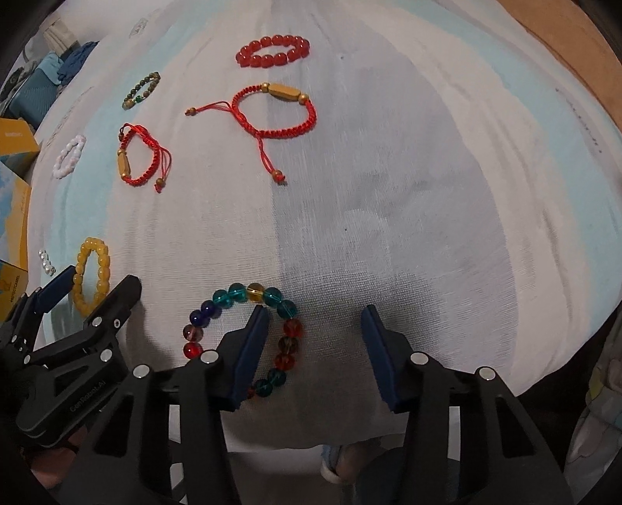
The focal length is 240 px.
Between the surface at <476, 411> and the surface at <151, 307>, the one closer to the camera is the surface at <476, 411>.
The surface at <226, 281> is at a depth of 4.9 inches.
From the lens, the surface at <282, 261> is about 5.0 inches away.
The surface at <151, 307> lies at a distance from the surface at <224, 216> of about 3.0 inches.
The camera is separated from the surface at <224, 216> by 5.3 inches.
